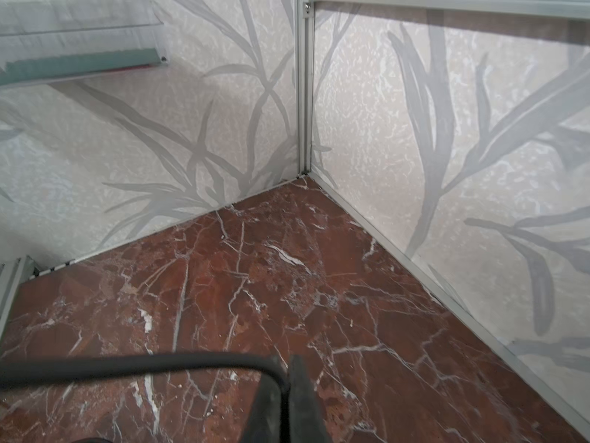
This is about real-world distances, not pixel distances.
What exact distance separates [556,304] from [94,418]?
636 millimetres

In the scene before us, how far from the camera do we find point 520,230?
34.9cm

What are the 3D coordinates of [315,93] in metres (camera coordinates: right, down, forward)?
(0.048, -0.301, 0.633)

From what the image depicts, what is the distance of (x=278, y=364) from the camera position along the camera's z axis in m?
0.084

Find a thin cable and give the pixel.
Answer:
(127,368)

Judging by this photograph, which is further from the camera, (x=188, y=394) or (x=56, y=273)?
(x=56, y=273)

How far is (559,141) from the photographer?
289 mm

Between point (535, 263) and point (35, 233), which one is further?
point (35, 233)

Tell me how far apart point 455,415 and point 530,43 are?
420mm

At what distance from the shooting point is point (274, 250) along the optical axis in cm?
53.8

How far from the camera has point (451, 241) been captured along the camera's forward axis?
1.455ft

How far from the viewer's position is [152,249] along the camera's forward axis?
546mm

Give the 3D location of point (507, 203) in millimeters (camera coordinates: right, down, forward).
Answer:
(284, -23, 353)

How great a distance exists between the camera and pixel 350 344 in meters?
0.399

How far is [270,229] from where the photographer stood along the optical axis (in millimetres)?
581

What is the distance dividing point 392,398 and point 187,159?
0.606 meters

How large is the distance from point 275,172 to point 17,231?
0.618 metres

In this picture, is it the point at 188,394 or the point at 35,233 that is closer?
the point at 188,394
